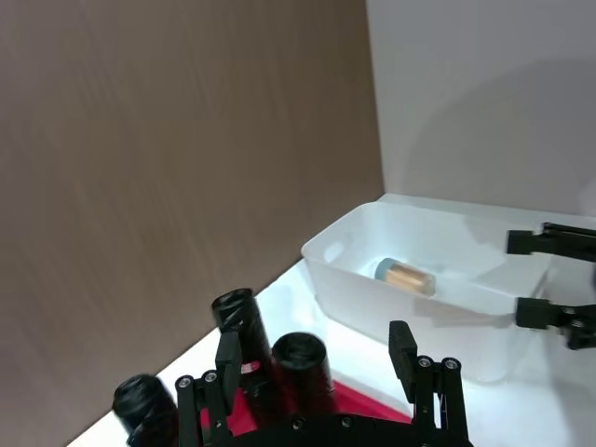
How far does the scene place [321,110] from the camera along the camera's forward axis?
2.350 ft

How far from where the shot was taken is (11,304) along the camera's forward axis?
39.1 cm

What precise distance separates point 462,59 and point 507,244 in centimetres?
53.9

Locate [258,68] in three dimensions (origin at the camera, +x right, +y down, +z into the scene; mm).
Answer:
(-66, -240, 586)

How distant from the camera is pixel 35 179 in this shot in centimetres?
39.1

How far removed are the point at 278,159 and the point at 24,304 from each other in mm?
418

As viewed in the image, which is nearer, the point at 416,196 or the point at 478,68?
the point at 478,68

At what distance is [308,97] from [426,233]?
12.78 inches

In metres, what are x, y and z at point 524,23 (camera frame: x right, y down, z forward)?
(0.380, -0.328, 0.612)

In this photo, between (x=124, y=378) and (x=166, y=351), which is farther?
(x=166, y=351)

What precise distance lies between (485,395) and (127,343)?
1.497ft

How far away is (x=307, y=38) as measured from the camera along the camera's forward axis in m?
0.654

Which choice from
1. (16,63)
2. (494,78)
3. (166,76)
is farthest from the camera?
(494,78)

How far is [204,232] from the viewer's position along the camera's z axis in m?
0.564

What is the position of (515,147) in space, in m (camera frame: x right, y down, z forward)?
(0.423, -0.139, 0.713)

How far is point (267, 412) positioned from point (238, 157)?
367 mm

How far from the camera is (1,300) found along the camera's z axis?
0.384 meters

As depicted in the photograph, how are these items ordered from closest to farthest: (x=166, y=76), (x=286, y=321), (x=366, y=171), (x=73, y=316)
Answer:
1. (x=73, y=316)
2. (x=166, y=76)
3. (x=286, y=321)
4. (x=366, y=171)

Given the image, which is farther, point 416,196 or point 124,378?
point 416,196

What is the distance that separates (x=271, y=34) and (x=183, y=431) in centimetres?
59.1

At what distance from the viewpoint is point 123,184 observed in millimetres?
461

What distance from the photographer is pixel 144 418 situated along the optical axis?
29.5 centimetres

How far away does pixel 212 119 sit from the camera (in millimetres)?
541
